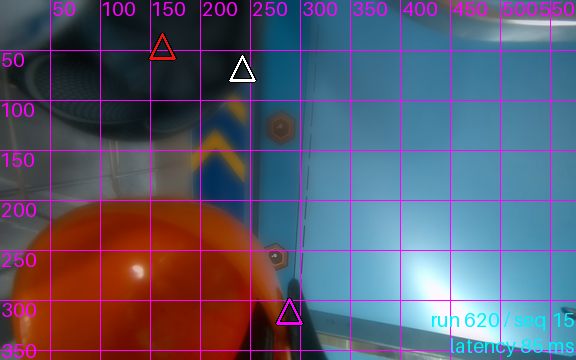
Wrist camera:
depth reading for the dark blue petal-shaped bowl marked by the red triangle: 12.2 centimetres
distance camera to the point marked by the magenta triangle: 7.4 centimetres
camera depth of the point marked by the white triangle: 9.0 centimetres
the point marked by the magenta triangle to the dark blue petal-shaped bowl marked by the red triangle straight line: 14.9 centimetres
